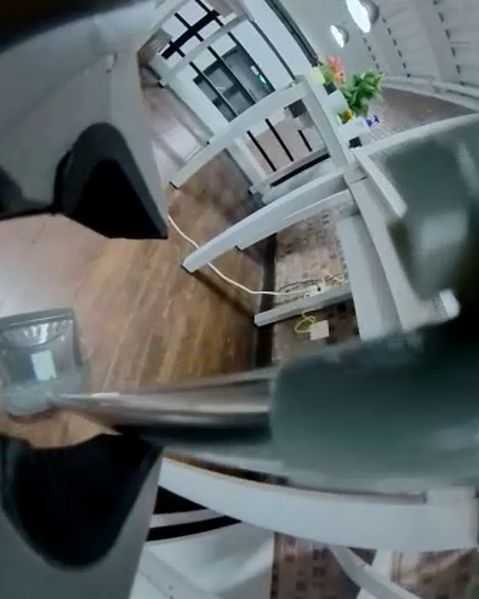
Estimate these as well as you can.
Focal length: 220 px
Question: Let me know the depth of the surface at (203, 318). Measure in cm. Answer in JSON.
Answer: {"estimate_cm": 91.8}

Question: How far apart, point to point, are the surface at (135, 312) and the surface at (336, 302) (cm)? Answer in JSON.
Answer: {"estimate_cm": 83.6}

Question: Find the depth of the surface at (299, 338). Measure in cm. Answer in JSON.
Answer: {"estimate_cm": 101.0}

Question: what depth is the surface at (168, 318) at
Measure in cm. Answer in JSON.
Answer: {"estimate_cm": 78.3}

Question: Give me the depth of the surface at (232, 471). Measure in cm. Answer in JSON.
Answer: {"estimate_cm": 72.6}

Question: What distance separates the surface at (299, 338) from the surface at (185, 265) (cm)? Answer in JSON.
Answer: {"estimate_cm": 62.4}

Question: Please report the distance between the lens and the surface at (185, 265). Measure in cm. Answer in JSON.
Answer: {"estimate_cm": 90.9}

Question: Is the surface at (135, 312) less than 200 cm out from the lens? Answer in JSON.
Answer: {"estimate": true}

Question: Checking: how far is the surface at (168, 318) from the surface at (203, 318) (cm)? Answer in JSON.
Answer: {"estimate_cm": 17.5}

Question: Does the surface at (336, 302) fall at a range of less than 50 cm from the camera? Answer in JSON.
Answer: {"estimate": false}

